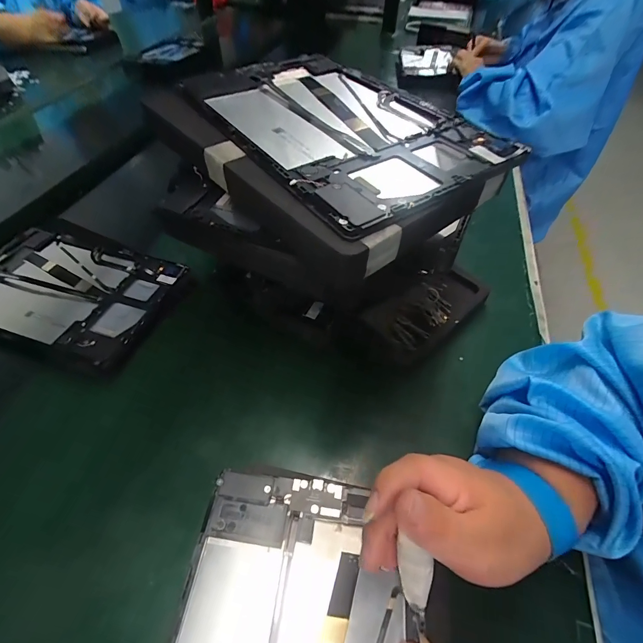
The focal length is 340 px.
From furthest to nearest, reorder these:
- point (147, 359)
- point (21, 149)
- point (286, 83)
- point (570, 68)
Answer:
point (21, 149) > point (570, 68) > point (147, 359) > point (286, 83)

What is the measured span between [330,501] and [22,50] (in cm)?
148.3

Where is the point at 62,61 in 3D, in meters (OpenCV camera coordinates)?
(-0.764, -0.769, 1.008)

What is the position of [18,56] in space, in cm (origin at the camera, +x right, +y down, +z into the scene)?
(-90.2, -78.7, 101.5)

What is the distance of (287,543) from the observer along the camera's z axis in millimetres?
231

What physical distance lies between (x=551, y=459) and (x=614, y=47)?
0.753 m

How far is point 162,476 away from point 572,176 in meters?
0.932

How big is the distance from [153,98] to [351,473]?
119.8 centimetres

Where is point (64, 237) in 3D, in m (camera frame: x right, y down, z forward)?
(-0.332, -0.108, 0.441)

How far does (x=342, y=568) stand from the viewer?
223mm

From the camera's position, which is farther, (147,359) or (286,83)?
(147,359)

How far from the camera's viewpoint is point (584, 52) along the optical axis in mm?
596

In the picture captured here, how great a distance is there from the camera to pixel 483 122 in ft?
2.220

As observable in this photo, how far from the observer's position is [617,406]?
8.31 inches

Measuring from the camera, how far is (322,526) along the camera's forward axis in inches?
9.34

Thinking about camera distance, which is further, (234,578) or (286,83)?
(286,83)

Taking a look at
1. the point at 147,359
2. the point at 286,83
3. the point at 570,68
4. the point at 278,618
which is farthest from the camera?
the point at 570,68

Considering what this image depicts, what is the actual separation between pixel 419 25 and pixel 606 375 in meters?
1.424

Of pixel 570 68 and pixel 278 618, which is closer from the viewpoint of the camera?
pixel 278 618

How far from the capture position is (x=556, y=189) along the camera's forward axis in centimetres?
76.2

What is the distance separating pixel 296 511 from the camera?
241mm

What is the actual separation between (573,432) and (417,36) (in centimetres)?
147.0

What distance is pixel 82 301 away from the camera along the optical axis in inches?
14.86
